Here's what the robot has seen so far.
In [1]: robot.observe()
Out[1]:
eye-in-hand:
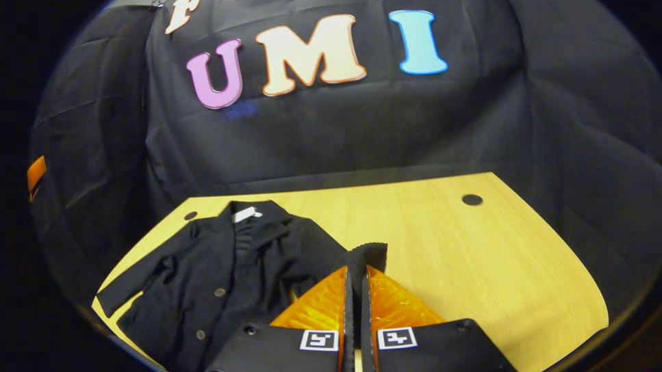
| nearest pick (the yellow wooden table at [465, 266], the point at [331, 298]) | the point at [331, 298] |
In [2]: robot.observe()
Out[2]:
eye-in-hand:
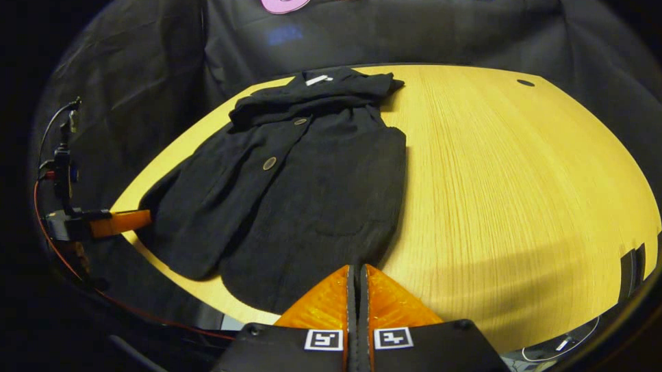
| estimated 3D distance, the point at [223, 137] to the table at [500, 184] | 46.7 cm |
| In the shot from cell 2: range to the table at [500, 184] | 19.4 cm |
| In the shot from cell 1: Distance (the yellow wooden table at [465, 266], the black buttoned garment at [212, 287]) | 44.6 cm |
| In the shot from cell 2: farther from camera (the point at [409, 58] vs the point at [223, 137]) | the point at [409, 58] |
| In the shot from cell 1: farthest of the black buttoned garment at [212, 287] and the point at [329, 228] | the point at [329, 228] |
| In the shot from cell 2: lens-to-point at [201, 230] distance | 23.0 cm |
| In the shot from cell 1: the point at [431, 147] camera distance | 76.9 cm |
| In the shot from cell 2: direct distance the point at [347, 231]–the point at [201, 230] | 17.4 cm |
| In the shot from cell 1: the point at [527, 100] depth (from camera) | 59.8 cm |
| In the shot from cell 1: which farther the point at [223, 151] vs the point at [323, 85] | the point at [223, 151] |
